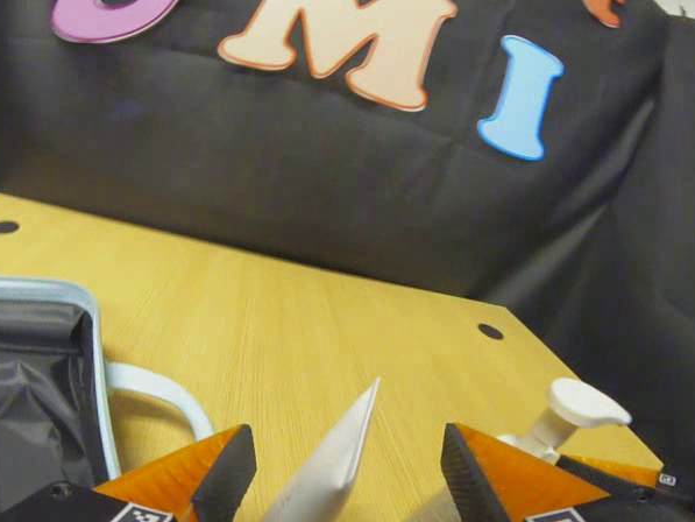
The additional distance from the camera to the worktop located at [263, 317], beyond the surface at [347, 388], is 8 centimeters.
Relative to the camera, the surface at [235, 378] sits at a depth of 32 centimeters.
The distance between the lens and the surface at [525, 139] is 61 centimeters.
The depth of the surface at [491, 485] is 8 centimeters.
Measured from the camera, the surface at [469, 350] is 52 centimeters away.
